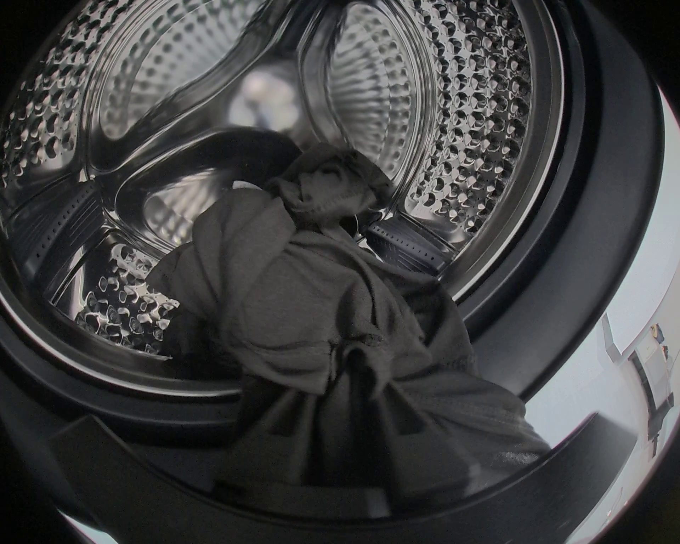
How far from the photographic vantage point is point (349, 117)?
0.659 feet

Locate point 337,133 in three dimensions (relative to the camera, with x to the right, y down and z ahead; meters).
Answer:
(-0.003, -0.184, 0.209)

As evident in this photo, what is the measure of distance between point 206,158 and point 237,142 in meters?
0.041

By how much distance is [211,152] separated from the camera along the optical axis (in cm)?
16.1

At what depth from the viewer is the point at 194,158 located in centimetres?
15.5

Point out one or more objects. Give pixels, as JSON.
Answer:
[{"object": "drum", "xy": [454, 107]}]

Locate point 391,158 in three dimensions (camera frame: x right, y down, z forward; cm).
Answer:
(8.7, -18.9, 27.2)

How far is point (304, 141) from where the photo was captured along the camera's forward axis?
0.649ft

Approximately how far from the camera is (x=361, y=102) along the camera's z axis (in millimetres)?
192

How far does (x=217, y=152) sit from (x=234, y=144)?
0.069 ft

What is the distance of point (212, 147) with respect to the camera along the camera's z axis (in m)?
0.156

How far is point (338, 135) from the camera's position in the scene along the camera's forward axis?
0.212m

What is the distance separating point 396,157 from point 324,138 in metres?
0.135

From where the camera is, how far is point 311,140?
0.657 ft
